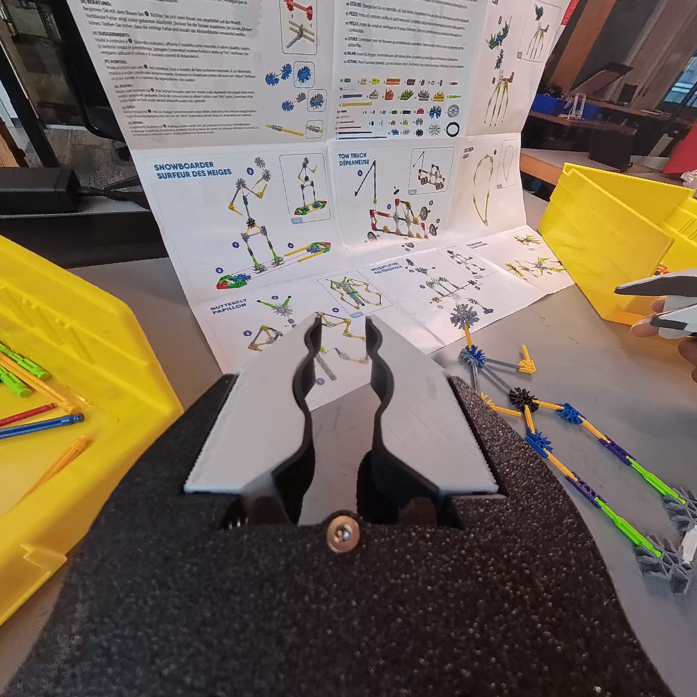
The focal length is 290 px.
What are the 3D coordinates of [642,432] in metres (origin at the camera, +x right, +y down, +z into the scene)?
(0.240, 0.068, 0.239)

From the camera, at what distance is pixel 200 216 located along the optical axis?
28.1cm

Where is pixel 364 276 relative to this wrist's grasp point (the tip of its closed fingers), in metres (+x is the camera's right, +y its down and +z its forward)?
(0.019, -0.070, 0.187)

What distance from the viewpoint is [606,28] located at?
105.24 inches

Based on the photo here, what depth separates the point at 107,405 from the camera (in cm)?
17.0

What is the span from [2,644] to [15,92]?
194.6cm

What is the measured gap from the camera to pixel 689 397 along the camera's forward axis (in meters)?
0.277

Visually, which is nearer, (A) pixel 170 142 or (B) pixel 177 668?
(B) pixel 177 668

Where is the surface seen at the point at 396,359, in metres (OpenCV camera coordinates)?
(0.017, 0.004, 0.104)

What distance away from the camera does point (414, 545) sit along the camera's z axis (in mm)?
51

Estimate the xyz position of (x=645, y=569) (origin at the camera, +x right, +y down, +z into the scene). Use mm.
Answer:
(171, 127, 168)

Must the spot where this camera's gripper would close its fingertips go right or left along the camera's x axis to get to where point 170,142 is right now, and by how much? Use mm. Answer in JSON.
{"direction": "left", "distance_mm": 156}

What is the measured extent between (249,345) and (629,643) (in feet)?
0.777

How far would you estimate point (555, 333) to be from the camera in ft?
1.046

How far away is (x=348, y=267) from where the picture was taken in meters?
0.346

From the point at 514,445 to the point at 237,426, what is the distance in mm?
71

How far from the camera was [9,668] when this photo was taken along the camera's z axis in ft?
0.363

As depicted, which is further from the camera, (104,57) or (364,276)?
(364,276)

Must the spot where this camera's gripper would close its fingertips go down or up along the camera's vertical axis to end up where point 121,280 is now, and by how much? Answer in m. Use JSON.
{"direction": "up", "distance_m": 0.048}

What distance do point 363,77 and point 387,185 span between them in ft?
0.356

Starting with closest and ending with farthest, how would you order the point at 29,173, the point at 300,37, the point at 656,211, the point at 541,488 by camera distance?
the point at 541,488 < the point at 300,37 < the point at 29,173 < the point at 656,211

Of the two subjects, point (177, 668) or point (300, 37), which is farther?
point (300, 37)

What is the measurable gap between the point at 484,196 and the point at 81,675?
580mm

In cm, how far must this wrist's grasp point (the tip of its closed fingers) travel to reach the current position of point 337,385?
8.6

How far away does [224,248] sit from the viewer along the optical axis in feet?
0.954

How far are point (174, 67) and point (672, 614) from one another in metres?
0.470

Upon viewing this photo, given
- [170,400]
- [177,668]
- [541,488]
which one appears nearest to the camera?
[177,668]
